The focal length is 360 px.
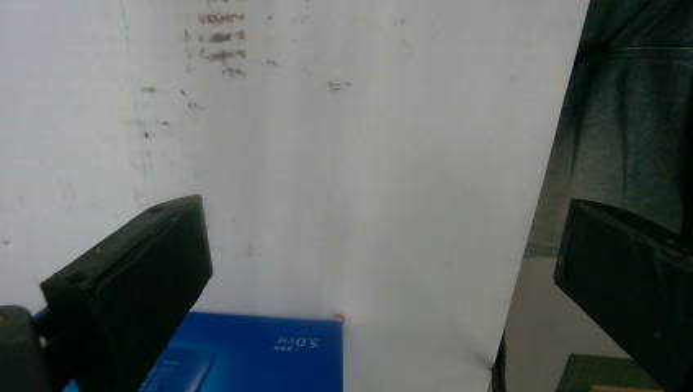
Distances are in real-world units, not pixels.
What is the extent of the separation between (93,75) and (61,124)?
0.146ft

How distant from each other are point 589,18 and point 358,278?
0.36m

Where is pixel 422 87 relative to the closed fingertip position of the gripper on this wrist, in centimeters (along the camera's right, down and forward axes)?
(4.2, -8.2, 13.0)

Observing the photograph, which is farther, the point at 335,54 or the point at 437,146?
the point at 437,146

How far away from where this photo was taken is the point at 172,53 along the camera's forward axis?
0.23 m

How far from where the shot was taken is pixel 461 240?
0.924 ft

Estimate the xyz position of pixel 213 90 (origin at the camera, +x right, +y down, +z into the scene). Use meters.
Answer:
(-0.091, -0.072, 0.241)

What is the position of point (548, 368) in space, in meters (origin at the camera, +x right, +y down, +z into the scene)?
(0.642, 0.550, 1.123)

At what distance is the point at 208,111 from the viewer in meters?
0.25

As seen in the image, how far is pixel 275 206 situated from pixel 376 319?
5.16 inches

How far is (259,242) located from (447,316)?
0.561 feet

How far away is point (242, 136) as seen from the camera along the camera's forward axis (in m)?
0.25

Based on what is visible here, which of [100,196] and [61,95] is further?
[100,196]

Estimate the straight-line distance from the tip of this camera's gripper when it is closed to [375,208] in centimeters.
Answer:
15.8

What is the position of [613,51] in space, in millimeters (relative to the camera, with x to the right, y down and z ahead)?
(277, -151, 366)

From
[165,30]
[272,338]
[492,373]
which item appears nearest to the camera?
[165,30]

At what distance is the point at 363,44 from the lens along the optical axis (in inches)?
9.21

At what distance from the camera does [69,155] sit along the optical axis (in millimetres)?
254

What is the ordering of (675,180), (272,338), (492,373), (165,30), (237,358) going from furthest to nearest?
1. (675,180)
2. (492,373)
3. (272,338)
4. (237,358)
5. (165,30)

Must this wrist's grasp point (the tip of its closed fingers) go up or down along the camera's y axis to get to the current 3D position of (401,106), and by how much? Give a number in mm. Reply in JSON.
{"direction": "up", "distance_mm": 70}

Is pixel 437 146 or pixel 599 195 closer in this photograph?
pixel 437 146

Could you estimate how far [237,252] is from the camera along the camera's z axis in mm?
281

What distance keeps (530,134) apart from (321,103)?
152mm

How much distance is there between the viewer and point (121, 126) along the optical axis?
24.8 centimetres

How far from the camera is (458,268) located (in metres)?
0.29

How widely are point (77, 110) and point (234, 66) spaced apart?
115 mm

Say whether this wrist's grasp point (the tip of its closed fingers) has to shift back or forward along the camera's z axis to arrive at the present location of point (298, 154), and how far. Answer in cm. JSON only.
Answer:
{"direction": "forward", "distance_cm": 14.3}
